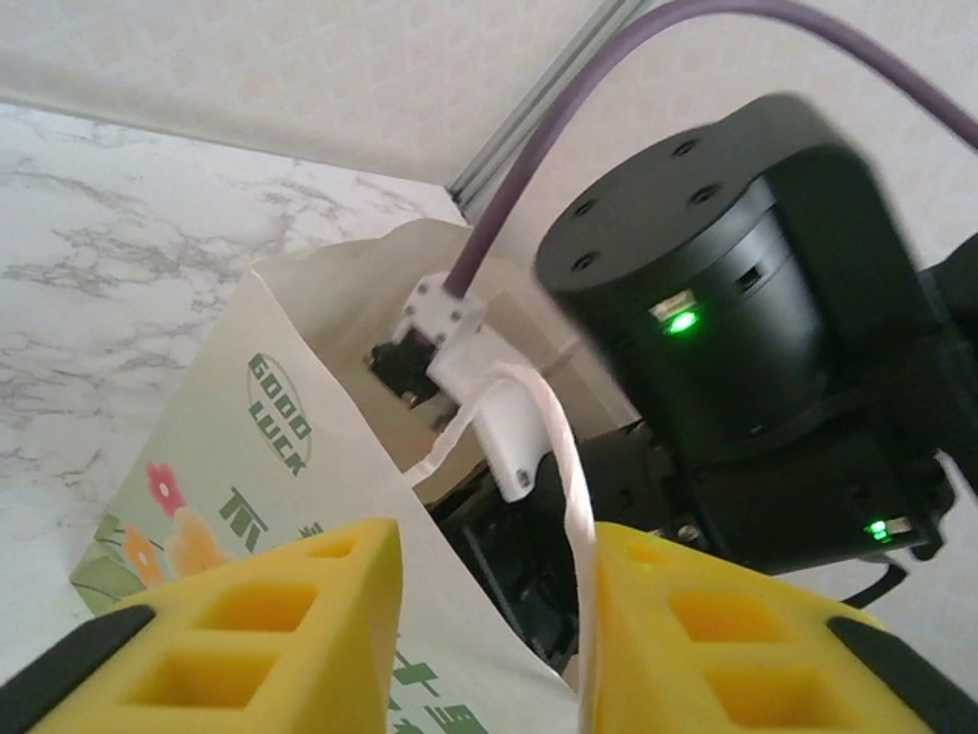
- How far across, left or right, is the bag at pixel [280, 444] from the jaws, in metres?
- Best guess: 0.064 metres to the left.
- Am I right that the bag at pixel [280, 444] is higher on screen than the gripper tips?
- Yes.
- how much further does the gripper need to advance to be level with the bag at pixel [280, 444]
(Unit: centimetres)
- 7.4 centimetres in the pointing direction.
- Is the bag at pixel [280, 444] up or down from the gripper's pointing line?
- It's down.
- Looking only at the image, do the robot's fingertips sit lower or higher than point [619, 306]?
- The robot's fingertips are lower in the image.
